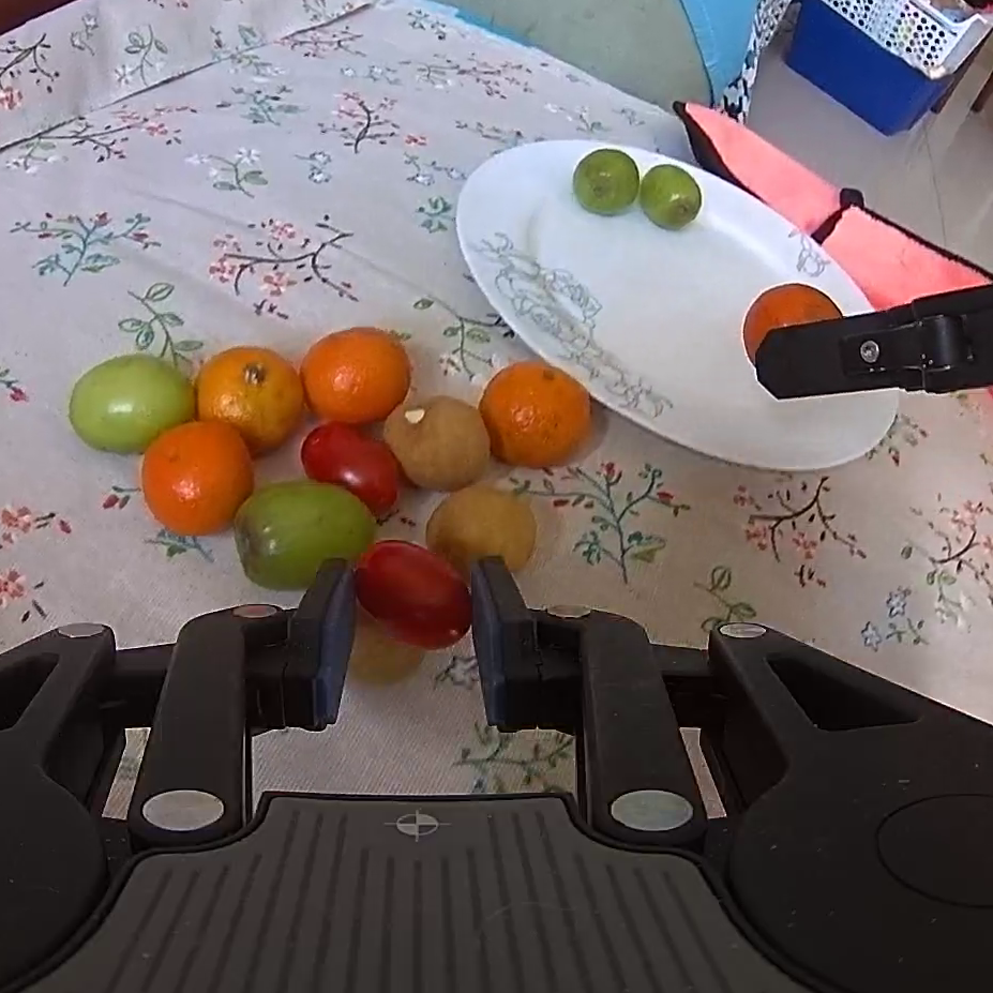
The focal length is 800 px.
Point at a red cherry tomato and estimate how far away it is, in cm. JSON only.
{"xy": [415, 593], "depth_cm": 14.3}
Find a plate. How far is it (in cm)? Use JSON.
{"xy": [635, 309], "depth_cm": 31.5}
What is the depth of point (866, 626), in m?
0.24
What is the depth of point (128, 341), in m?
0.25
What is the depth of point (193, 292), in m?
0.27
